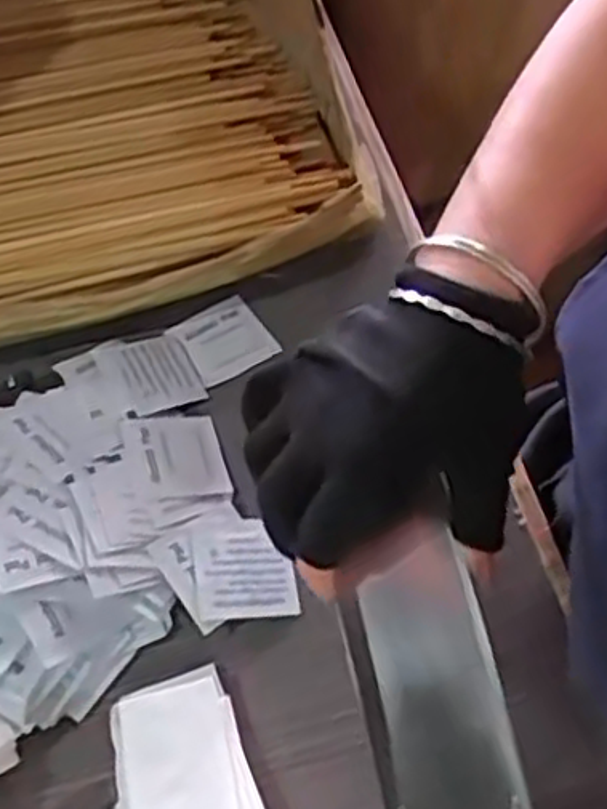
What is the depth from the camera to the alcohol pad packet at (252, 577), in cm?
45.2
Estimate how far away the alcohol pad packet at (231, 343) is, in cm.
53.7
